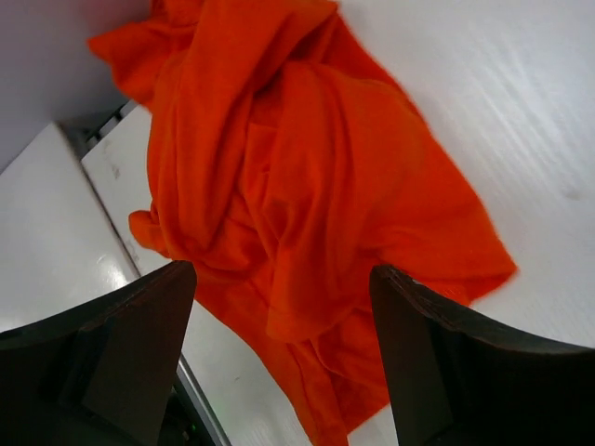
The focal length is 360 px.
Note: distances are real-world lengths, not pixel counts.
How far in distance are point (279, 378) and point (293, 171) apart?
15.3 cm

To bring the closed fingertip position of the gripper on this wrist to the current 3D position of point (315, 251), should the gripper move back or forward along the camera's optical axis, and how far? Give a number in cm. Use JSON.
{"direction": "forward", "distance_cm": 3.7}

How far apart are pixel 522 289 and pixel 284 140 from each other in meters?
0.162

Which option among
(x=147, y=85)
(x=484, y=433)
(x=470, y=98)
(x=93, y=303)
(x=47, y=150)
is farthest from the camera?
(x=47, y=150)

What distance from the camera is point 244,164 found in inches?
7.29

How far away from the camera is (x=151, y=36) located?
0.824 ft

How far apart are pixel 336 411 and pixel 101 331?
193 mm

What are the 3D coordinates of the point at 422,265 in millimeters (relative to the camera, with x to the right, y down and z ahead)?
(68, 19, 192)

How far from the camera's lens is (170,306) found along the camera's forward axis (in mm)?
121

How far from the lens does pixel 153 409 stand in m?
0.108

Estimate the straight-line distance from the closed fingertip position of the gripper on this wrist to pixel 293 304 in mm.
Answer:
46

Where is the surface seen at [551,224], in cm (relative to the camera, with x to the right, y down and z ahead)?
(14.6, -0.2, 20.3)

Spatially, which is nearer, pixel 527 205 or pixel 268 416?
pixel 527 205

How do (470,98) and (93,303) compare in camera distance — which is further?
(470,98)

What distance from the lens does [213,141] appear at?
0.178m

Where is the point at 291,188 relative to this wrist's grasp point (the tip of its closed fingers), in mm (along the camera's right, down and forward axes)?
(4, -36, 26)

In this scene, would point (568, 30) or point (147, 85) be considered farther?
point (147, 85)

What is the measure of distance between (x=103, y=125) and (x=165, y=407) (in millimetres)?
280

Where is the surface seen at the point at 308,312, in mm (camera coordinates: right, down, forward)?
(8, 44, 192)

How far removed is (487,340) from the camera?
0.070m

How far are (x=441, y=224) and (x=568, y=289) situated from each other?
0.089 m

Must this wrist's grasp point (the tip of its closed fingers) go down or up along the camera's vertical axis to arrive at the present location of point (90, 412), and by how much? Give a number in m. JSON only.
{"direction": "down", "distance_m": 0.021}

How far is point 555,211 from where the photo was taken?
20.2 centimetres

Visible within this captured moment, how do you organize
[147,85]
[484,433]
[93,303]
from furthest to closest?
1. [147,85]
2. [93,303]
3. [484,433]

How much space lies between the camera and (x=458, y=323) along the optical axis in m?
0.083

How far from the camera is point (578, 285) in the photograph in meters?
0.201

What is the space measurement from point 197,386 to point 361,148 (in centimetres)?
22.9
